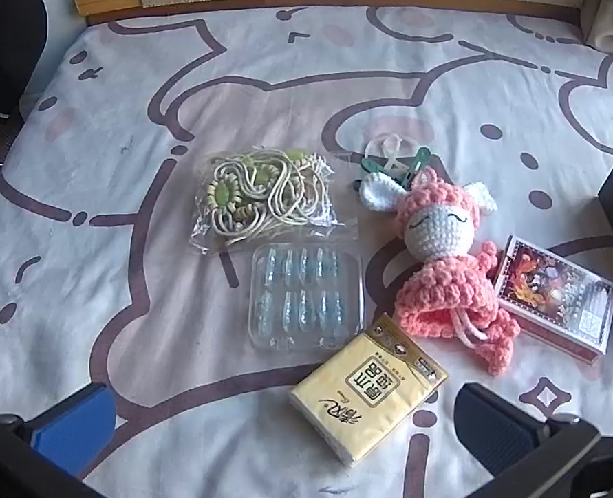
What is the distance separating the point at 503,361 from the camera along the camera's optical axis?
279mm

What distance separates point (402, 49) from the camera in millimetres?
447

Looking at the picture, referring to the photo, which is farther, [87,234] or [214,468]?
[87,234]

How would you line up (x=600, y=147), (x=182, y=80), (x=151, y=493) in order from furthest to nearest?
(x=182, y=80) → (x=600, y=147) → (x=151, y=493)

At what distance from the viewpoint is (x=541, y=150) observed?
1.181 feet

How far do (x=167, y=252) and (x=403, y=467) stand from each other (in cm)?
21.8

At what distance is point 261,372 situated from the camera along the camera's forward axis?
1.001 ft

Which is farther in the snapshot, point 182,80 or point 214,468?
point 182,80

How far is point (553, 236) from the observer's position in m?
0.320

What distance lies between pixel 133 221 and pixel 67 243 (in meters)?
0.059

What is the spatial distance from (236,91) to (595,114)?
0.314 meters

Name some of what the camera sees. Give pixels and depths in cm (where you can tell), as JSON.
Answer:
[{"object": "pink crochet doll", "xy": [444, 269]}, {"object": "yellow tissue pack", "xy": [369, 397]}, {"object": "clear blister tray", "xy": [305, 296]}, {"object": "bed sheet", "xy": [162, 97], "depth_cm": 46.5}, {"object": "card box", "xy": [558, 293]}]

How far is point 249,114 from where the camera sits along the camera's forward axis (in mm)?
430

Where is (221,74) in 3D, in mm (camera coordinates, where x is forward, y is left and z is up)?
(467, 80, 165)

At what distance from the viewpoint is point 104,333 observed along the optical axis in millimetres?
336

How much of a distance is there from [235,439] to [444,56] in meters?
0.361

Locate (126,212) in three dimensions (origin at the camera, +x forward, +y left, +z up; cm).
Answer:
(39.3, 14.2, 2.9)

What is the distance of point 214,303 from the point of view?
0.336m
